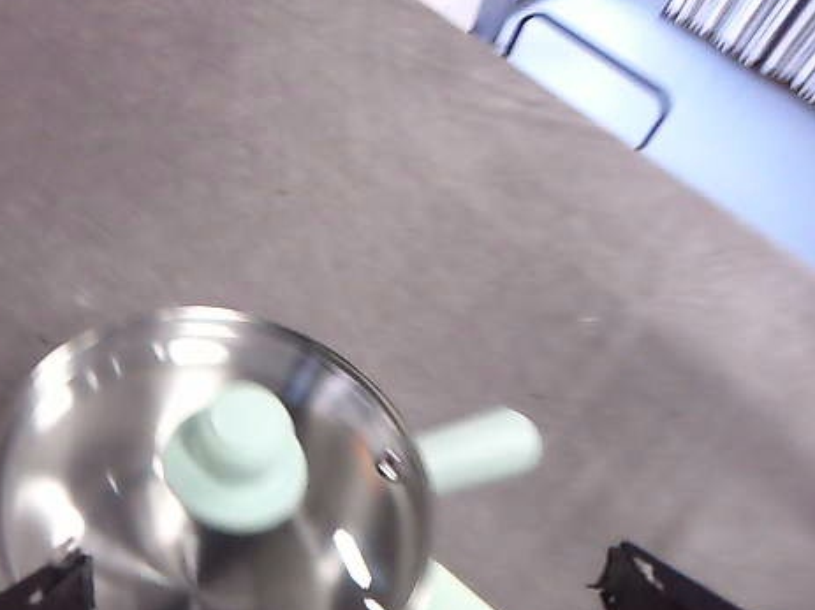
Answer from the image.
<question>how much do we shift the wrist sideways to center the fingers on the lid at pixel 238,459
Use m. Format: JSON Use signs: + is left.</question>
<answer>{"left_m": 0.037}</answer>
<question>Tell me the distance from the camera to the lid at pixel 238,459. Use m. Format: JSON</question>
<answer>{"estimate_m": 0.255}</answer>
